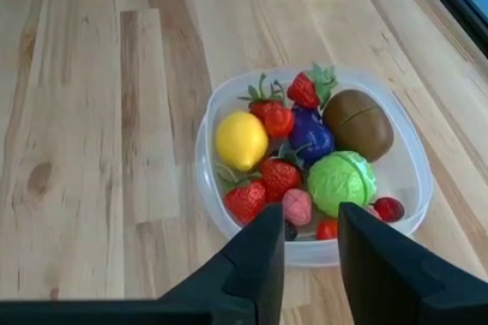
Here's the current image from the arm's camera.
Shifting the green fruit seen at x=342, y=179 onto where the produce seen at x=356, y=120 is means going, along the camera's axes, 15 mm right, 45 mm up and 24 mm forward.
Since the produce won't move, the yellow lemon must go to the right in the image to meet it.
